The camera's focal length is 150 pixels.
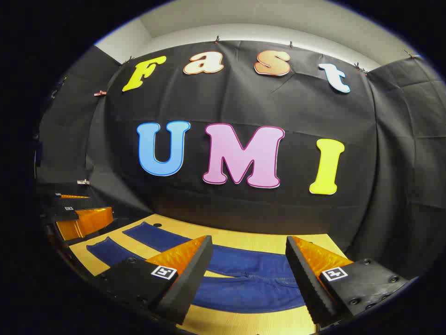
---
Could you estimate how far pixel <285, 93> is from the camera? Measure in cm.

58.9

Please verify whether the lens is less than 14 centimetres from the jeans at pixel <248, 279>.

No.

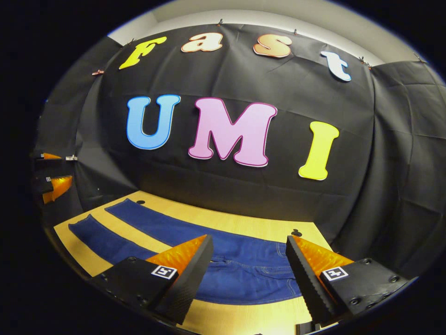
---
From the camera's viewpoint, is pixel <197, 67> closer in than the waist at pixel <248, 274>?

No.

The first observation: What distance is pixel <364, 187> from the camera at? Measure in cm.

53.8

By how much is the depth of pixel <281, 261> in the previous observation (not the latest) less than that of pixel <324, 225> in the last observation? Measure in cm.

22.4

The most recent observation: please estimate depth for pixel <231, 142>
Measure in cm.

60.5

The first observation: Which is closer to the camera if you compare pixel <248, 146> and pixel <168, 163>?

pixel <248, 146>

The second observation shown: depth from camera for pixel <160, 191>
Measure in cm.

76.1

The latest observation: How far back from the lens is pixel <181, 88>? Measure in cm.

60.1

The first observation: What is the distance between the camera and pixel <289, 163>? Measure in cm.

60.8

